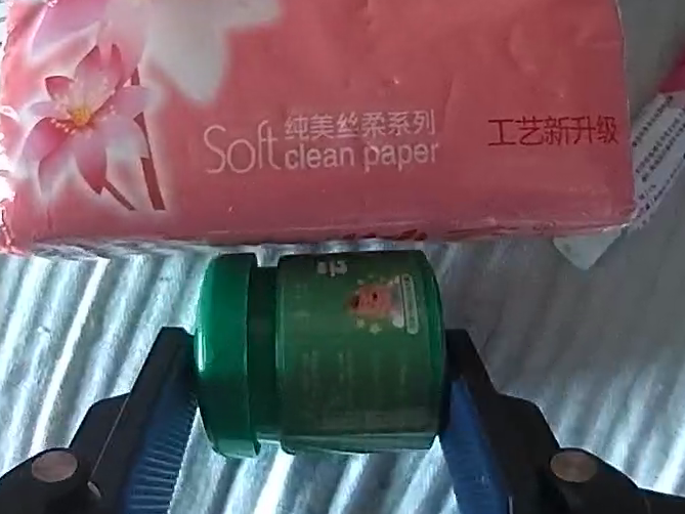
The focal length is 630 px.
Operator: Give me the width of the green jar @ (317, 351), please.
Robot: 4.4 centimetres
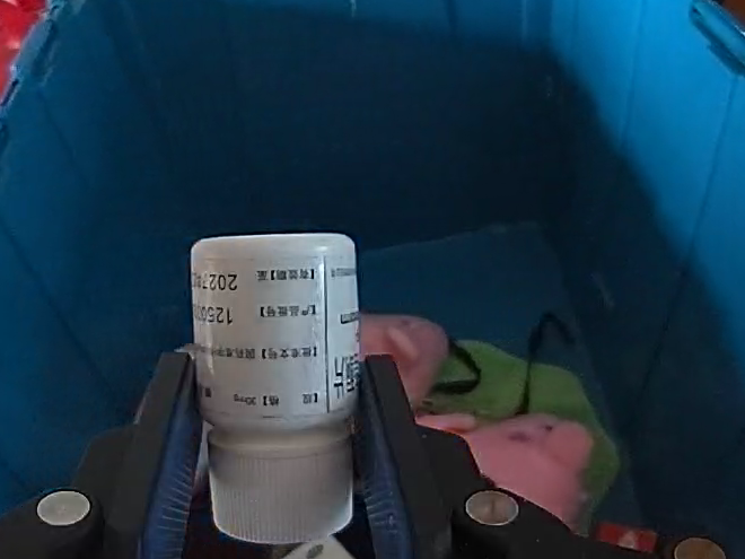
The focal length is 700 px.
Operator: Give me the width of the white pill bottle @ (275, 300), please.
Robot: 2.6 centimetres
